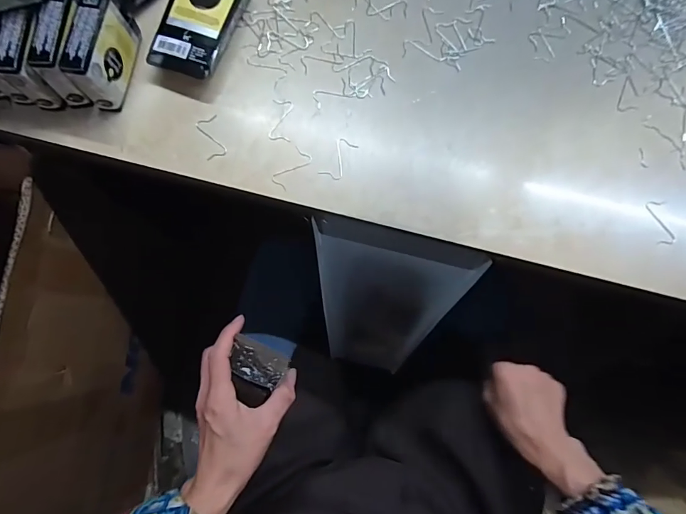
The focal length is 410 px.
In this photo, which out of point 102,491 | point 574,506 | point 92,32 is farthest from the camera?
point 102,491

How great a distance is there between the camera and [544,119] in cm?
35.0

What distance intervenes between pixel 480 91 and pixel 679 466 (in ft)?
2.331

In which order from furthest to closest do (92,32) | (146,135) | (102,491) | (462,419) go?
(102,491) → (462,419) → (146,135) → (92,32)

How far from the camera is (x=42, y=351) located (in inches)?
15.78

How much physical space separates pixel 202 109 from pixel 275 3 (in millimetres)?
116

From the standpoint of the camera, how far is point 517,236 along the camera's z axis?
1.080 ft

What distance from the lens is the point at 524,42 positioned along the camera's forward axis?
0.361m

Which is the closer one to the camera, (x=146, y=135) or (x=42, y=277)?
(x=146, y=135)

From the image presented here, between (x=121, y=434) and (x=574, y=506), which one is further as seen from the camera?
(x=121, y=434)

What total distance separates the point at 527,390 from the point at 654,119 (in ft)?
0.891

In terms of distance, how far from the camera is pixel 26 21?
0.280 metres

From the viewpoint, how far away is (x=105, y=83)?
30.1 centimetres

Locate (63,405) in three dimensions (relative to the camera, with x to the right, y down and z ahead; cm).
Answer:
(-31.7, 16.8, 44.7)

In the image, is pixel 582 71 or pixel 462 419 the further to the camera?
pixel 462 419

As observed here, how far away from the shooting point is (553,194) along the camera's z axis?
340 millimetres

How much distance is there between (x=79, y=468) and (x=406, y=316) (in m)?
0.453

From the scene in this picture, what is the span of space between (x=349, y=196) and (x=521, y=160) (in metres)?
0.143

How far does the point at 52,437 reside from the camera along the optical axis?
0.434 meters

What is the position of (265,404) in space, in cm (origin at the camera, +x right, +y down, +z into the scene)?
(-7.1, 13.2, 36.6)

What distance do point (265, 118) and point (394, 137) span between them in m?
0.108

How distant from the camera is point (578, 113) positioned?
0.354m

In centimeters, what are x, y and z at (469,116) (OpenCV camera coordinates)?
(10.4, -11.7, 34.9)
